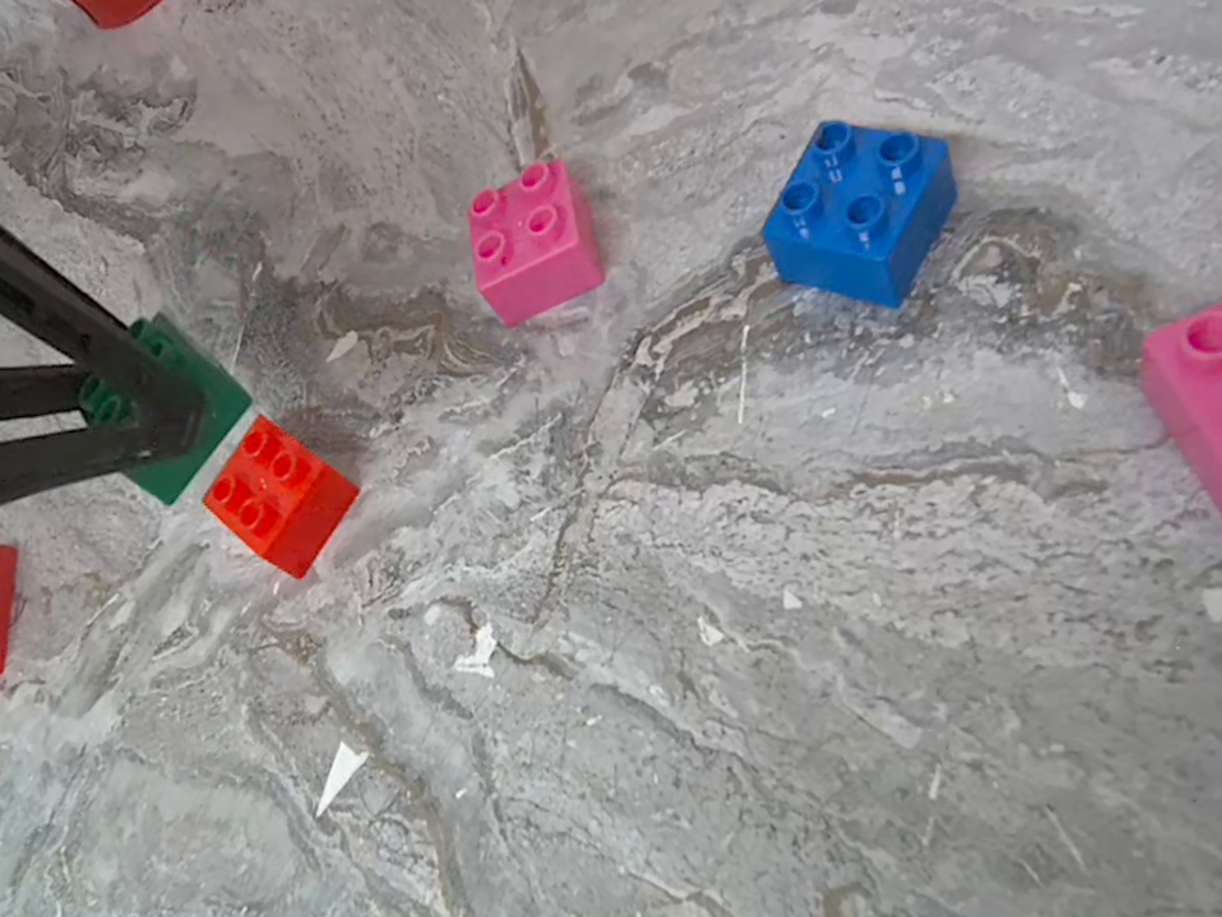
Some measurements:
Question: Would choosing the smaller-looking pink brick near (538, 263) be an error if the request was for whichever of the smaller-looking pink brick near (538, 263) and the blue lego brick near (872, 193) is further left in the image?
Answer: no

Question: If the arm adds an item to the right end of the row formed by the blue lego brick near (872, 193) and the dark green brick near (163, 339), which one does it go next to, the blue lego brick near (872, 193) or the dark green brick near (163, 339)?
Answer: the blue lego brick

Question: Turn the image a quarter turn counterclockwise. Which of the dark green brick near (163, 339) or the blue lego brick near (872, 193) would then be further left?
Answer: the blue lego brick

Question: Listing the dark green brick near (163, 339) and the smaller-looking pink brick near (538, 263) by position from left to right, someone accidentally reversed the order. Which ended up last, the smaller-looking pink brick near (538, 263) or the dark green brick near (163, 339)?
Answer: the dark green brick

